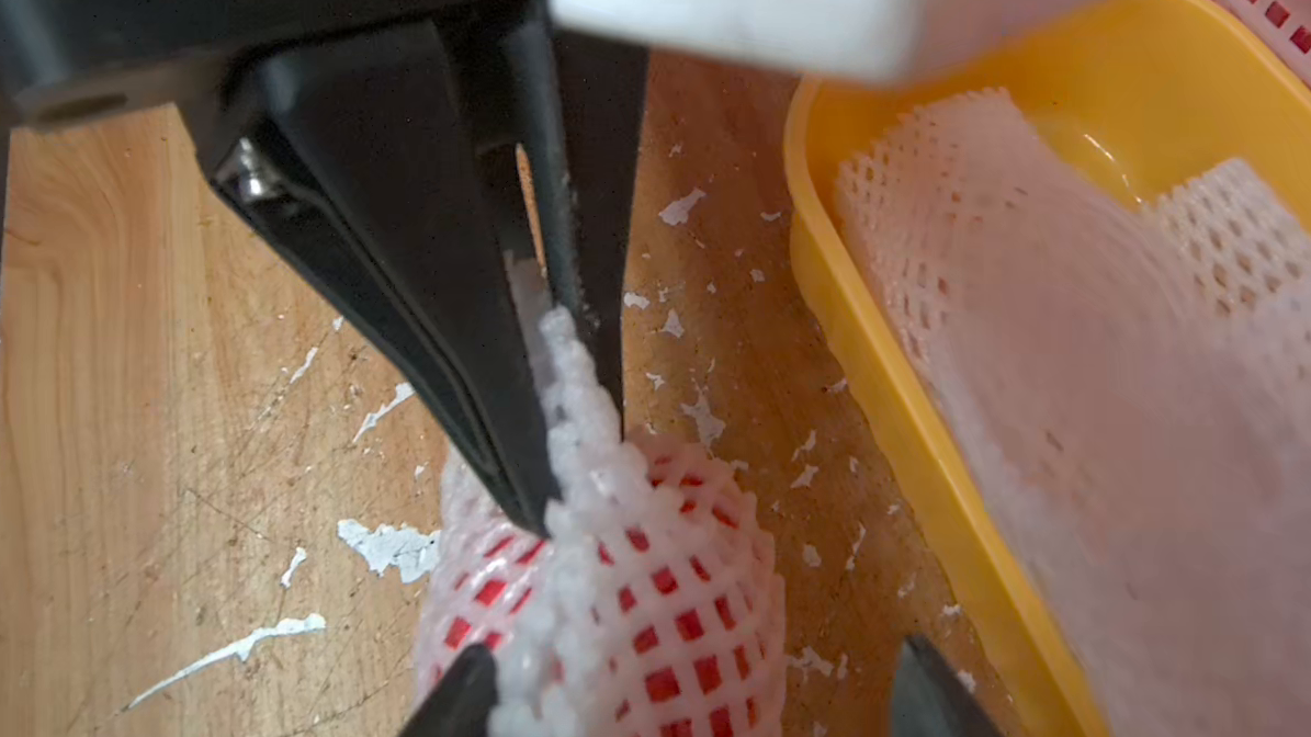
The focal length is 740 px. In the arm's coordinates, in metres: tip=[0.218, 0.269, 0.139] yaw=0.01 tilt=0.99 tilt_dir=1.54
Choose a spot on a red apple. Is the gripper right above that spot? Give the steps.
Red apple: at (689, 628)
Where the gripper would land: (699, 682)
Gap right in the image ≈ -0.001 m
Gap up in the image ≈ 0.006 m
Image right, in the arm's axes = (cos(yaw), sin(yaw)) = (cos(0.01), sin(0.01)) = (1.000, 0.010)
Image up, in the arm's axes = (-sin(yaw), cos(yaw)) = (-0.010, 1.000)
Move = gap right · image right + gap up · image up = -0.001 · (1.000, 0.010) + 0.006 · (-0.010, 1.000) = (-0.001, 0.006) m
Target = tip + move = (0.218, 0.269) + (-0.001, 0.006) = (0.217, 0.275) m
Distance to move = √((-0.001)² + 0.006²) = 0.006 m
Lined up (within 0.02 m)? 0.006 < 0.02, so yes
